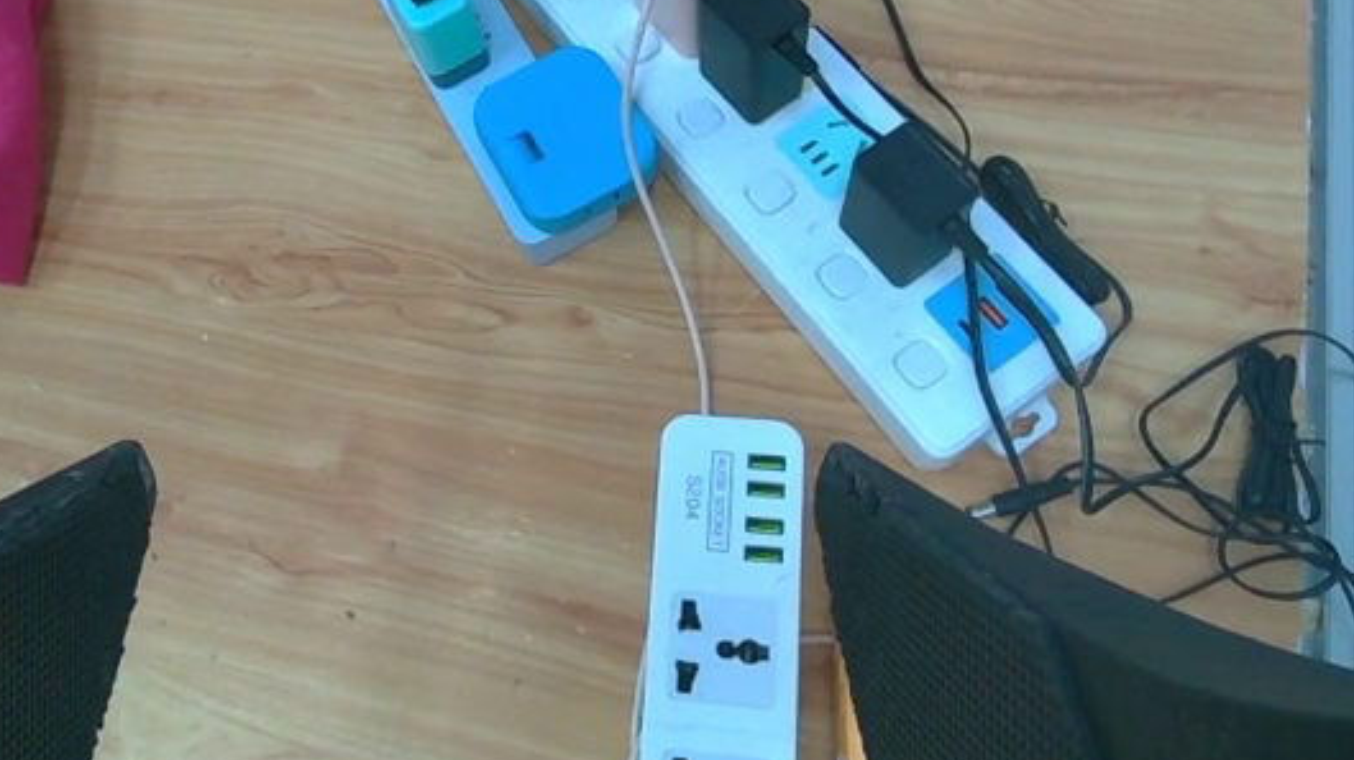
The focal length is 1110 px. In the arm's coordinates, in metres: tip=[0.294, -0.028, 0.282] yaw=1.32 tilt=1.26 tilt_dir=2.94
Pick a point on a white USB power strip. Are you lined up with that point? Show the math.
White USB power strip: pixel (720, 699)
Going straight down, the gripper lands at: (605, 656)
Error right in the image ≈ 0.038 m
Error up in the image ≈ -0.017 m
Image right, in the arm's axes = (cos(yaw), sin(yaw)) = (cos(1.32), sin(1.32)) = (0.248, 0.969)
Image up, in the arm's axes = (-sin(yaw), cos(yaw)) = (-0.969, 0.248)
Move = error right × image right + error up × image up = 0.038 × (0.248, 0.969) + (-0.017) × (-0.969, 0.248) = (0.026, 0.033) m
New position = tip + move = (0.294, -0.028) + (0.026, 0.033) = (0.320, 0.005) m
Distance to move = √(0.026² + 0.033²) = 0.042 m
Lined up (within 0.02 m)? 0.042 ≥ 0.02, so no
